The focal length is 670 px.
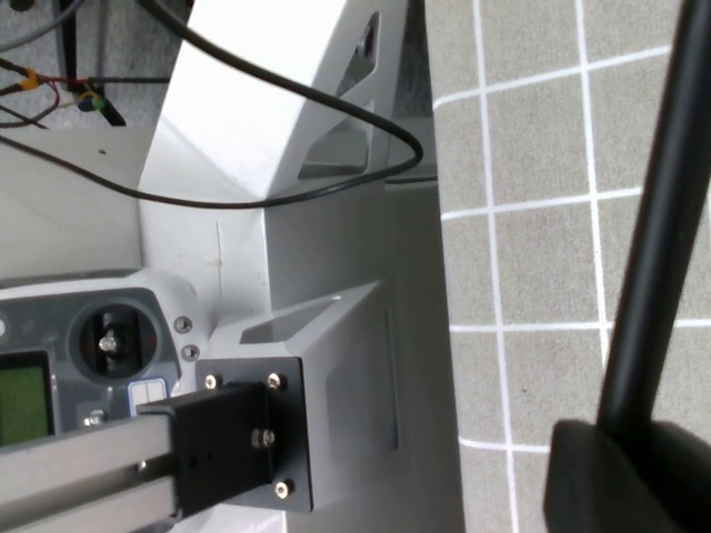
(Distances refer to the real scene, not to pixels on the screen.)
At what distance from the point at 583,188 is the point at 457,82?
0.071 metres

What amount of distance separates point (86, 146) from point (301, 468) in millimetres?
304

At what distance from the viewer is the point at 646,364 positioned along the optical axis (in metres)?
0.095

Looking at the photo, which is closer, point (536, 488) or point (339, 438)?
point (536, 488)

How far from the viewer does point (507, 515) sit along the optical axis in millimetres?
260

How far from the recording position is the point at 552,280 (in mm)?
254

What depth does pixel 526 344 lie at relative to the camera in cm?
25.9

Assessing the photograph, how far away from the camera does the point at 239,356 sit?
0.327m

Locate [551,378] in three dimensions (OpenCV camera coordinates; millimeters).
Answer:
(74, 36, 253)

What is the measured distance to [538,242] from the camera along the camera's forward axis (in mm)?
258

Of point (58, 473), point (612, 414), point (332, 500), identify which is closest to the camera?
point (612, 414)

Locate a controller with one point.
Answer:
(101, 343)

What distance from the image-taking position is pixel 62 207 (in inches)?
18.87

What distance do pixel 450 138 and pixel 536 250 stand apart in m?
0.061

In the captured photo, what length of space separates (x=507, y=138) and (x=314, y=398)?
0.146m

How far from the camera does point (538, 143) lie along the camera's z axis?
0.260 m

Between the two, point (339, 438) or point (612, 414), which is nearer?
point (612, 414)

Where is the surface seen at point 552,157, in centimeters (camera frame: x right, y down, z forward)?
(7.5, -4.7, 25.6)
